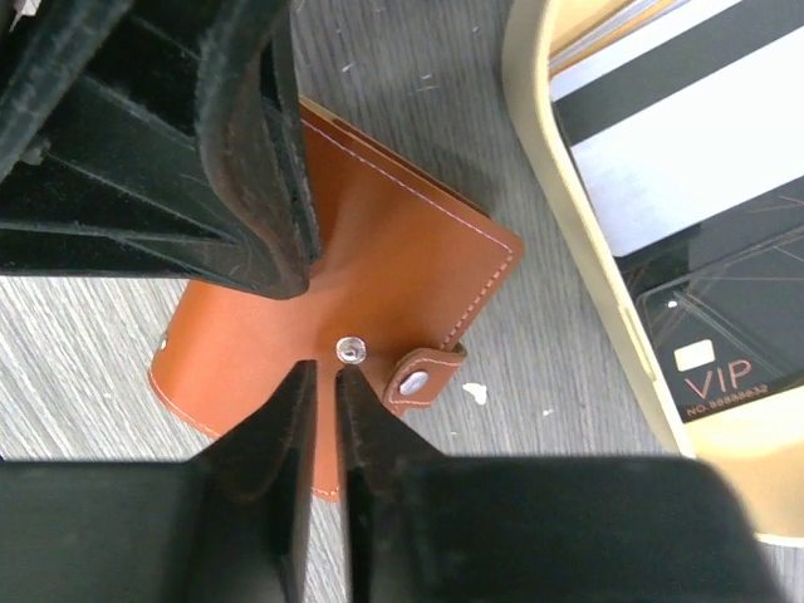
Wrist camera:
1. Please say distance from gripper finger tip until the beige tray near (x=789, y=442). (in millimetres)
Estimated at 163 millimetres.
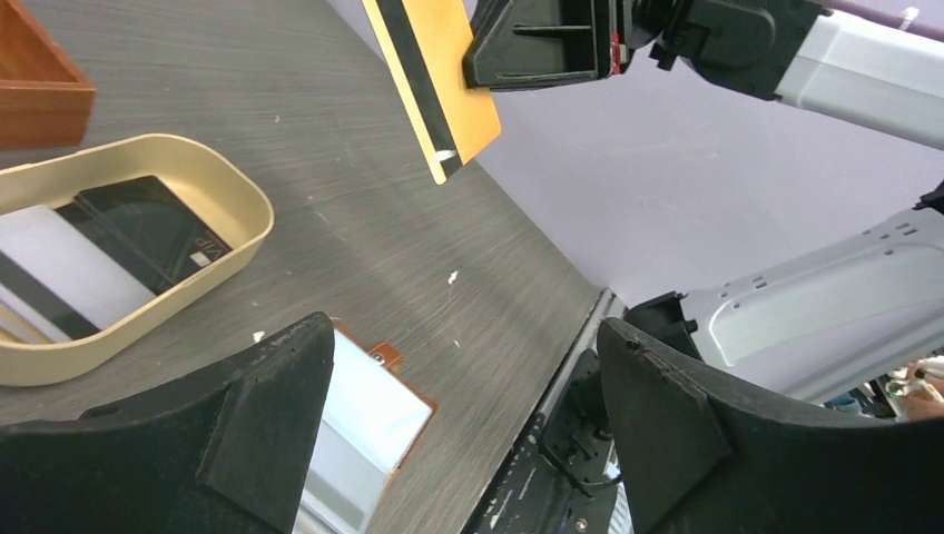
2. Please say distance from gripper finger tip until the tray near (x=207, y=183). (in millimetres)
Estimated at 291 millimetres.
